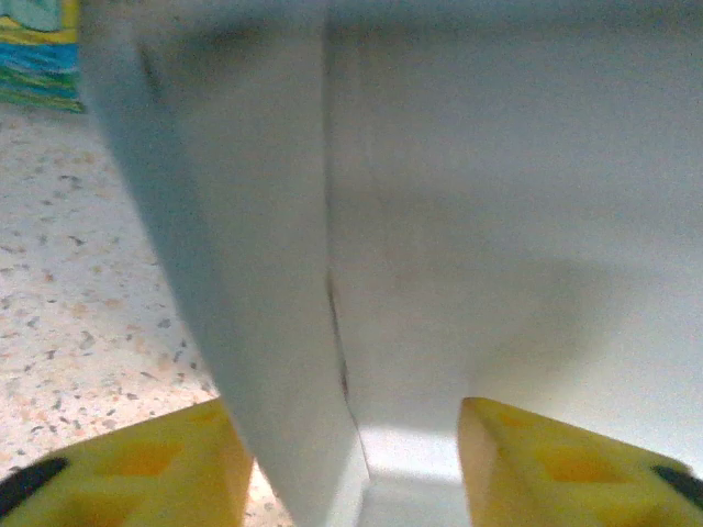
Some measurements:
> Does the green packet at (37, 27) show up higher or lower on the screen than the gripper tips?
Higher
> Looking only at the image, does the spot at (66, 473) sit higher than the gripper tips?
No
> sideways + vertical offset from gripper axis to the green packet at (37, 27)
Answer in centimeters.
6.3 cm to the left / 7.6 cm up
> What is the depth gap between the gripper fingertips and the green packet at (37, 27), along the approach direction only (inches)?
Approximately 1.0 in
